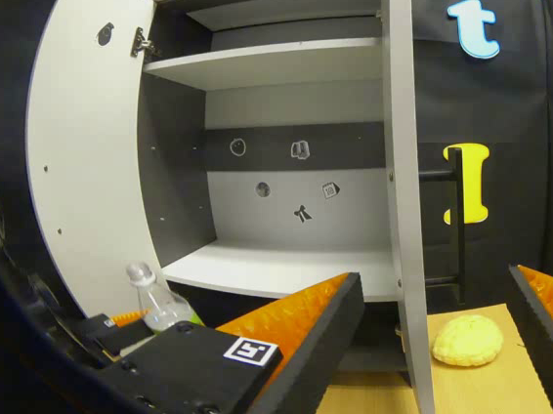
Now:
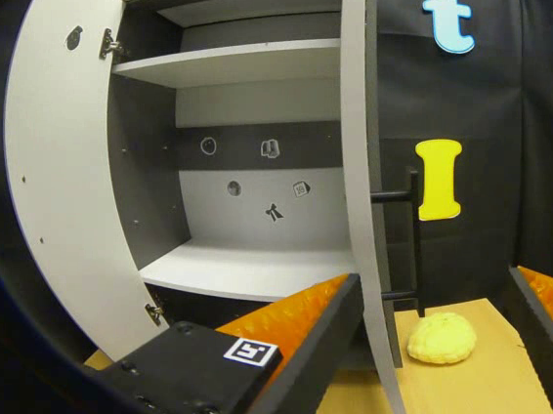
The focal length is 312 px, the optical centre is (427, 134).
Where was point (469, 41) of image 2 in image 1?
[494, 46]
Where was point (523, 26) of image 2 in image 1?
[546, 31]
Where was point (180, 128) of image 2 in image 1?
[209, 129]
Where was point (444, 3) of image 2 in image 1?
[468, 9]
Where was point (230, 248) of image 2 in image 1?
[256, 248]
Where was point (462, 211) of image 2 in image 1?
[489, 215]
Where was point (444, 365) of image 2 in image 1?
[469, 368]
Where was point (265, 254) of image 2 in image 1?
[292, 254]
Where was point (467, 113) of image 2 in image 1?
[494, 117]
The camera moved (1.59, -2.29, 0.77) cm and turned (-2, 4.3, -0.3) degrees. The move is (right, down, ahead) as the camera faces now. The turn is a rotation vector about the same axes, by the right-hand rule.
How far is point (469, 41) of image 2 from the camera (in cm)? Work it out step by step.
Match in image 1: (494, 46)
Lens distortion: too large to triangulate
Depth by eye ≈ 110.1 cm
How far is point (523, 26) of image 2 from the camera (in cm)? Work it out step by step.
Match in image 1: (546, 31)
Lens distortion: too large to triangulate
Depth by eye ≈ 118.6 cm
